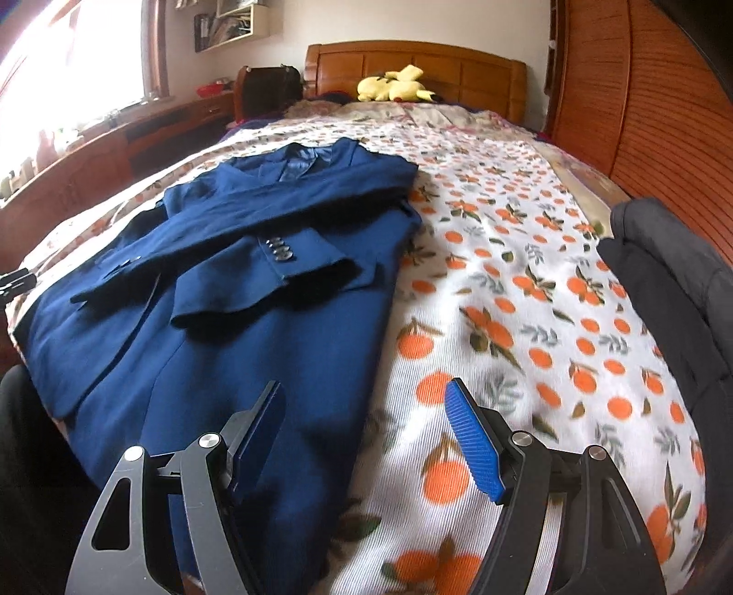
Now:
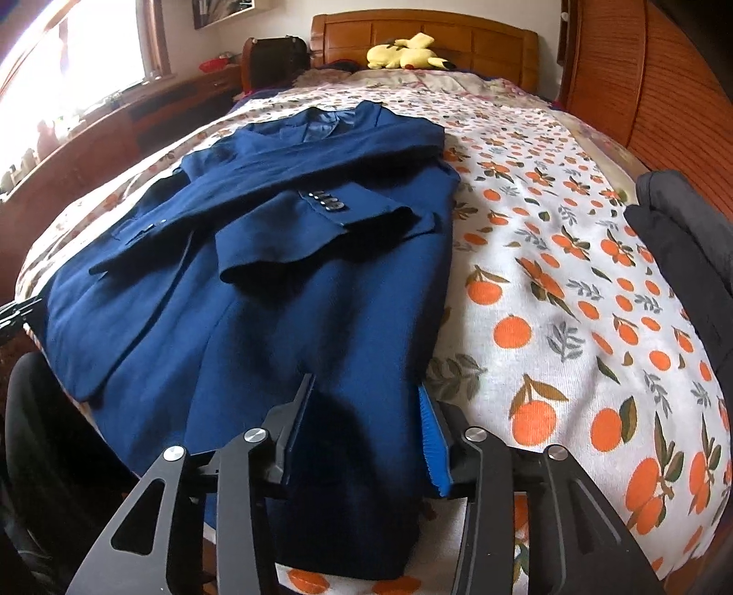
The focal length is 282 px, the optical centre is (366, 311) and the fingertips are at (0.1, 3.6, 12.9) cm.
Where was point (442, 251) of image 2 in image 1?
[381, 302]
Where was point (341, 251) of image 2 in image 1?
[284, 300]
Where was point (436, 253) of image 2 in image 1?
[375, 305]
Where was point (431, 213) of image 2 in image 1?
[374, 265]
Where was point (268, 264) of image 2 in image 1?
[213, 314]
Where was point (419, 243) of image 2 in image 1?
[358, 295]
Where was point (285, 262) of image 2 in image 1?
[228, 312]
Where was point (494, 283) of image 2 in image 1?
[427, 337]
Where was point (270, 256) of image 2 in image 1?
[216, 306]
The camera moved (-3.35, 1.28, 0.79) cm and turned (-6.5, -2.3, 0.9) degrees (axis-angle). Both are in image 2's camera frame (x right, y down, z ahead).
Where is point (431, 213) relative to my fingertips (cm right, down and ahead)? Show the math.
Same point in image 1: (374, 265)
Lens distortion: too large to triangulate
Estimated depth ≈ 19.1 cm
Right of the camera ≈ 4.7 cm
Down from the camera ≈ -7.0 cm
From the fingertips = (right, down, depth) - fingertips = (4.7, -7.0, 19.1) - (0.1, 3.6, 12.9) = (4.6, -10.6, 6.2) cm
Between the fingers? no
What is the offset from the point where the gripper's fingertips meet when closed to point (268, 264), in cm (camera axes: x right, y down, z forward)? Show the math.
Same point in image 1: (213, 314)
Lens distortion: too large to triangulate
Estimated depth ≈ 15.6 cm
Right of the camera ≈ -5.7 cm
Down from the camera ≈ -2.7 cm
From the fingertips = (right, down, depth) - fingertips = (-5.7, -2.7, 15.6) - (0.1, 3.6, 12.9) = (-5.8, -6.3, 2.7) cm
Between the fingers? no
